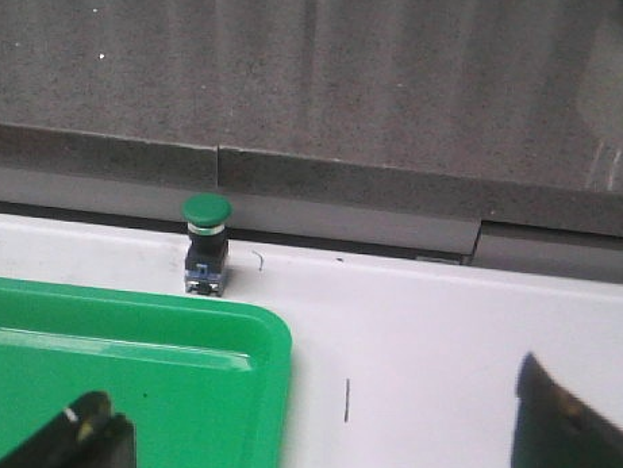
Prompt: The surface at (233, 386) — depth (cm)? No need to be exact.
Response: 46

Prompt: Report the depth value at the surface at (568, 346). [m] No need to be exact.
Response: 0.52

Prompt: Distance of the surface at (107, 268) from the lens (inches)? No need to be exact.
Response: 22

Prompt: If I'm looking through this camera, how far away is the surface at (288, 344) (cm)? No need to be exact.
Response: 46

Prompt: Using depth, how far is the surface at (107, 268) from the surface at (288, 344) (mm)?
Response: 188

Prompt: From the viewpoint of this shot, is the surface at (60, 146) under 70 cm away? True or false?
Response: true

